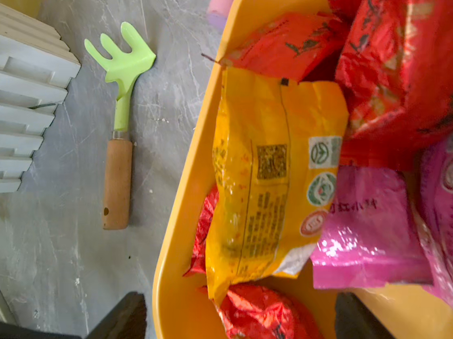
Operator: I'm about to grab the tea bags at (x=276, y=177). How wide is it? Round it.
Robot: Probably around 0.05 metres.
